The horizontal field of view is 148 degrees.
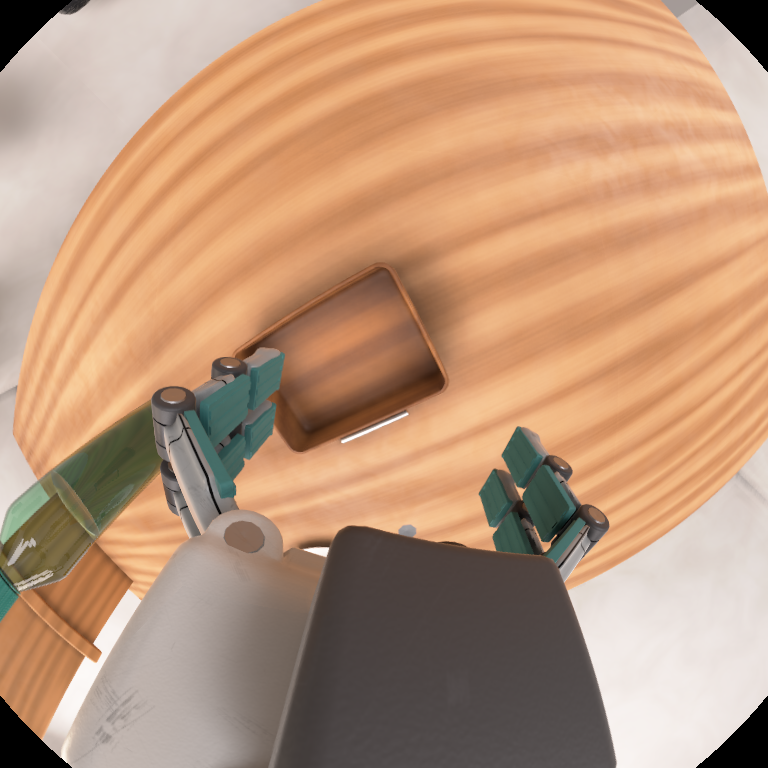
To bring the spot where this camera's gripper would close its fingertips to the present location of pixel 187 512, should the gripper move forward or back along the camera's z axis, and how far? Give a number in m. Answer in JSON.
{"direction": "back", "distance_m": 0.073}

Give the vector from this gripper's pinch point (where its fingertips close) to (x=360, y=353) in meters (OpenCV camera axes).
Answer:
(-0.023, -0.049, 0.091)

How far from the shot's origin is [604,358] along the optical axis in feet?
0.750

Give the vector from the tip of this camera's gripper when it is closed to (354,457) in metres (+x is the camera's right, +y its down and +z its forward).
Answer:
(-0.032, 0.047, 0.134)

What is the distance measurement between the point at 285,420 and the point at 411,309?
0.460ft

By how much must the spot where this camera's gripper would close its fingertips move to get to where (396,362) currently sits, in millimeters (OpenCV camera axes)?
(6, -41, 92)

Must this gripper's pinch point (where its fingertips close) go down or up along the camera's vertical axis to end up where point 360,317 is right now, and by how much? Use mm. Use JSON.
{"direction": "up", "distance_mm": 76}

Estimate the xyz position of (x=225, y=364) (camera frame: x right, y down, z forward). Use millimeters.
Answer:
(-61, -7, 103)

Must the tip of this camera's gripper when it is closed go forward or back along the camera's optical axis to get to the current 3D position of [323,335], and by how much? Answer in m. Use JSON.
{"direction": "forward", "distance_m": 0.088}

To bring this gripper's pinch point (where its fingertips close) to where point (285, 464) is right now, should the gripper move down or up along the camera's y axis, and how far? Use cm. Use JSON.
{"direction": "down", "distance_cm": 6.0}

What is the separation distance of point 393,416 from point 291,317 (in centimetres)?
10.6

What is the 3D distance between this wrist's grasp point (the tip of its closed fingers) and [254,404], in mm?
68

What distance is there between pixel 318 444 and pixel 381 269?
14.4 centimetres

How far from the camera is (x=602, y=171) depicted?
6.56 inches

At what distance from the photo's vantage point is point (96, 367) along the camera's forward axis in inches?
10.70

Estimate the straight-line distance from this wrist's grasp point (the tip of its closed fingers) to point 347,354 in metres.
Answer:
0.109

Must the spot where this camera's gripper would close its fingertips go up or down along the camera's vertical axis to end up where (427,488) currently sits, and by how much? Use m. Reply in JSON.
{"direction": "down", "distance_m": 0.083}

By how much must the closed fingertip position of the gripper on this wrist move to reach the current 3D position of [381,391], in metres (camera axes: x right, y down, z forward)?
(-0.006, -0.018, 0.102)

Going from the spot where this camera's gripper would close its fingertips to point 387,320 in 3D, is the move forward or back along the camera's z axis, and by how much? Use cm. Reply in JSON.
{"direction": "forward", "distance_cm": 8.0}

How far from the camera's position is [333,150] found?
185mm
